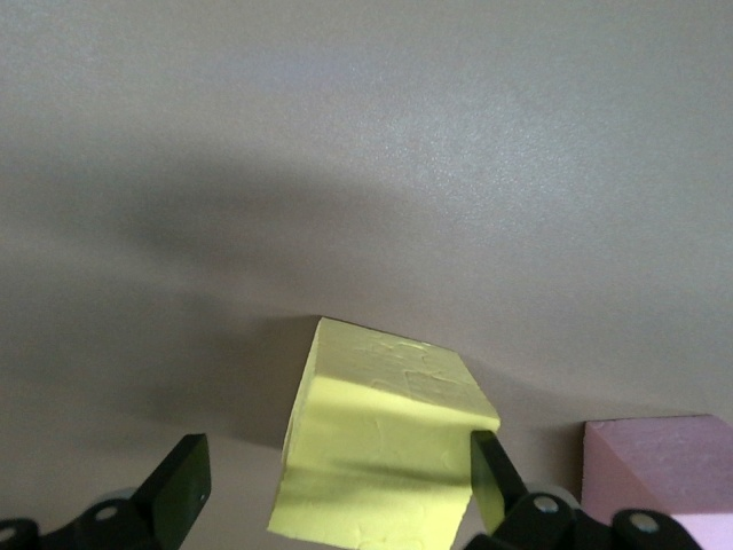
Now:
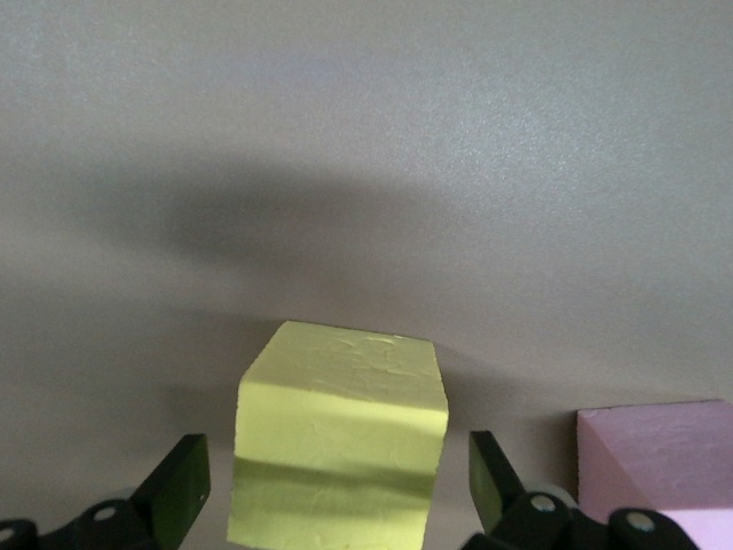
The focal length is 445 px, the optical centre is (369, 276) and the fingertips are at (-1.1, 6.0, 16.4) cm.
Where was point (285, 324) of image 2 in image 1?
[323, 321]
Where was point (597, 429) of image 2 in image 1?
[606, 439]
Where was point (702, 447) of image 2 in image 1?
[701, 458]
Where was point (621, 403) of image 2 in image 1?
[624, 416]
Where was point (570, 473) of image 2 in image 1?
[576, 479]
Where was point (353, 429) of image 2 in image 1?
[413, 429]
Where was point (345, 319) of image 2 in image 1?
[371, 323]
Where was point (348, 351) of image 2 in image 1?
[391, 353]
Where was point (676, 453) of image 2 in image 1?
[679, 462]
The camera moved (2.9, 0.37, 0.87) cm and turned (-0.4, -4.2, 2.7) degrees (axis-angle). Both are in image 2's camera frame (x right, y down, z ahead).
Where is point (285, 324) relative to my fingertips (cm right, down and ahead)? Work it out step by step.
Match in image 1: (323, 321)
Lens distortion: small
Corrected for the turn = (323, 321) rotated by (0.4, 4.2, -2.7) degrees = (358, 319)
Disparity in x = 358 - 285 = 73 px
Pixels from centre = 358 - 369 = -11 px
Depth = (focal length × move right - pixels from centre × move ahead) / disparity = (445 × 2.9 - (-11) × 0.87) / 73 = (1290.5 - (-9.57)) / 73 = 1300.07 / 73 = 17.8 cm
Right of the camera = (x - centre x) × depth / focal length = (285 - 369) × 17.8 / 445 = -3.4 cm
Down from the camera = (y - centre y) × depth / focal length = (324 - 276) × 17.8 / 445 = 1.9 cm
From the fingertips = (right, down, depth) - fingertips = (-3.4, 1.9, 17.8) - (-1.1, 6.0, 16.4) = (-2.3, -4.1, 1.4) cm
If I closed now, would that point be between the fingertips? no
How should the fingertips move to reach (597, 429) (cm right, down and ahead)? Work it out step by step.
Match in image 1: (606, 439)
Lens distortion: small
Corrected for the turn = (606, 439) rotated by (0.4, 4.2, -2.7) degrees = (657, 430)
Disparity in x = 657 - 597 = 60 px
Pixels from centre = 657 - 369 = 288 px
Depth = (focal length × move right - pixels from centre × move ahead) / disparity = (445 × 2.9 - 288 × 0.87) / 60 = (1290.5 - 250.56) / 60 = 1039.94 / 60 = 17.3 cm
Right of the camera = (x - centre x) × depth / focal length = (597 - 369) × 17.3 / 445 = 8.9 cm
Down from the camera = (y - centre y) × depth / focal length = (429 - 276) × 17.3 / 445 = 5.9 cm
From the fingertips = (right, down, depth) - fingertips = (8.9, 5.9, 17.3) - (-1.1, 6.0, 16.4) = (10.0, -0.1, 0.9) cm
If I closed now, would that point be between the fingertips? no
